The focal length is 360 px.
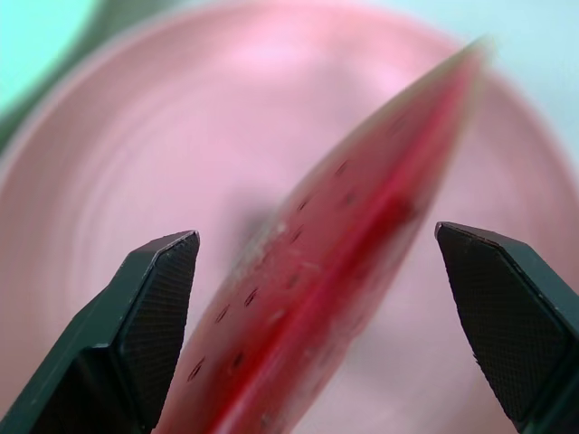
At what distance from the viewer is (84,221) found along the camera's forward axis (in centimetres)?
13.2

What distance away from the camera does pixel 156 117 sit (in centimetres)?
14.0

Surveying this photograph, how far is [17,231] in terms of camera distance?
128 millimetres

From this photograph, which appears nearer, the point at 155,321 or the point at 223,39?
the point at 155,321

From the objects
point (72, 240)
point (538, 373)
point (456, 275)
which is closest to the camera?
point (538, 373)

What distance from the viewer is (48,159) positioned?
0.435ft

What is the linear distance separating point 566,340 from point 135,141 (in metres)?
0.143

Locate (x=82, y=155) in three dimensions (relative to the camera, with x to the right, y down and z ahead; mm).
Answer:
(-77, -23, 135)

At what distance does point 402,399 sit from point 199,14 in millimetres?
159

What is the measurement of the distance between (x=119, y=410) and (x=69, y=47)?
139mm

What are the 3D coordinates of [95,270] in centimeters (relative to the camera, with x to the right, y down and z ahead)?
(-6.9, 2.0, 12.9)

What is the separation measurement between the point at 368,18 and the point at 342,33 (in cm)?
1.3

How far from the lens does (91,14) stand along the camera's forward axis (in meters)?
0.144

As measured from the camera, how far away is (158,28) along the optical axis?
139mm

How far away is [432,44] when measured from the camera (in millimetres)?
146

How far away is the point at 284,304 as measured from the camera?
0.075 m

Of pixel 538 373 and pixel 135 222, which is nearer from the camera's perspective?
pixel 538 373

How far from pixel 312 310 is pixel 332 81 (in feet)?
0.351

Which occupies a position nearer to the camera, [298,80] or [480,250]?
[480,250]

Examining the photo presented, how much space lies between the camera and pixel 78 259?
0.129m

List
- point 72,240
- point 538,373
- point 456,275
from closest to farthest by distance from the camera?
point 538,373
point 456,275
point 72,240

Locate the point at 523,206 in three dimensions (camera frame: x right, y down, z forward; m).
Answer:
(0.091, -0.004, 0.134)

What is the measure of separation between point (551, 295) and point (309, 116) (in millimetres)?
107
